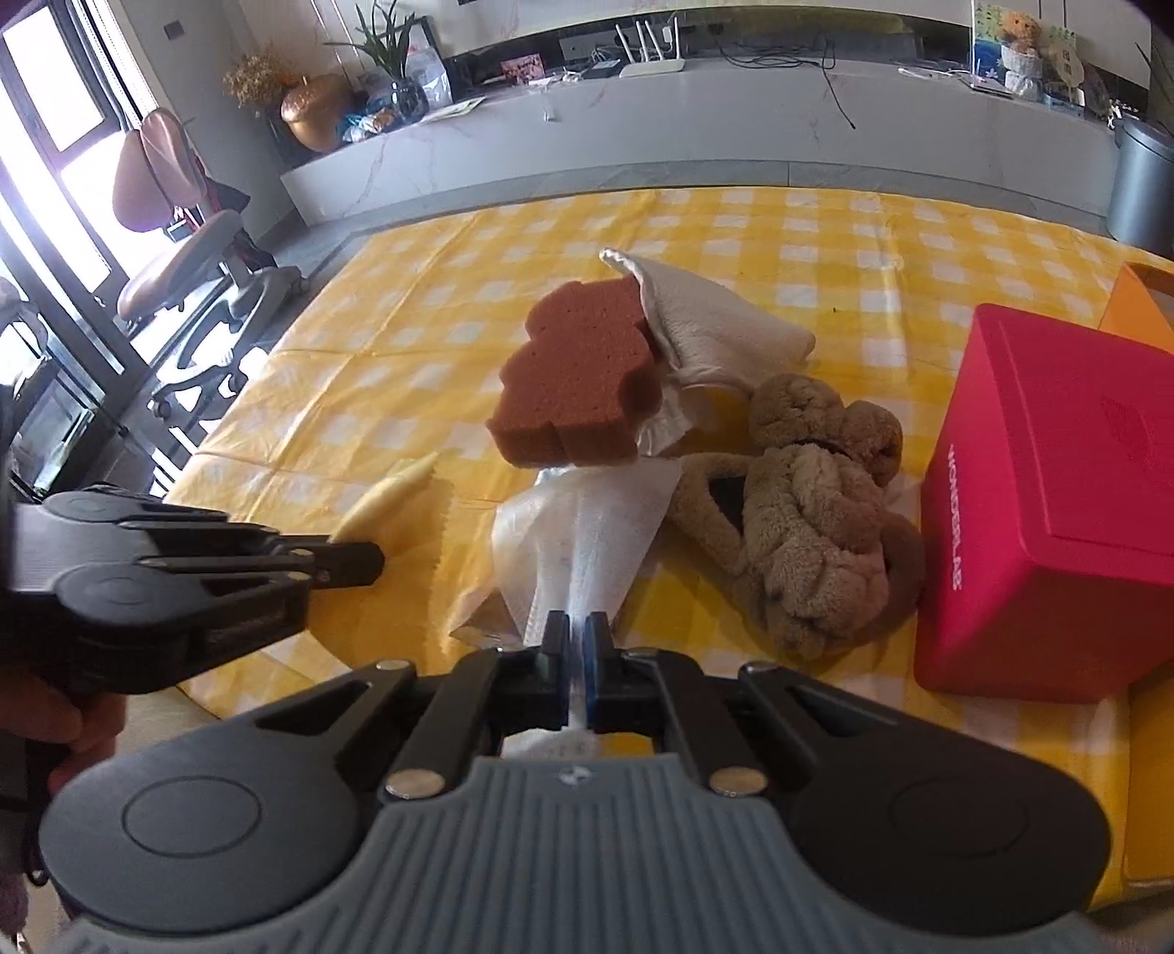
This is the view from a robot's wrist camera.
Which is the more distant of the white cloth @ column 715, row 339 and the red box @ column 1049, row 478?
That would be the white cloth.
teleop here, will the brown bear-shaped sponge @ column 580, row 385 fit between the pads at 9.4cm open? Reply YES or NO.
YES
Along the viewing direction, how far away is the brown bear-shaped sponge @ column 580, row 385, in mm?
Roughly 248mm.
